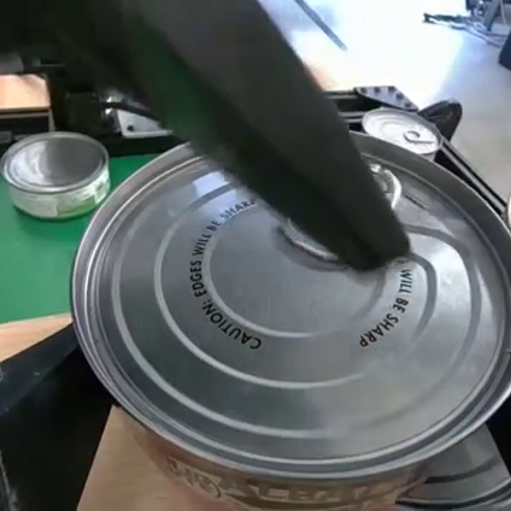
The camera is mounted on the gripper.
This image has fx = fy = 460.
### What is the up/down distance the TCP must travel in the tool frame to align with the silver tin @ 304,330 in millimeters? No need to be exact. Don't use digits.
seventeen millimetres up

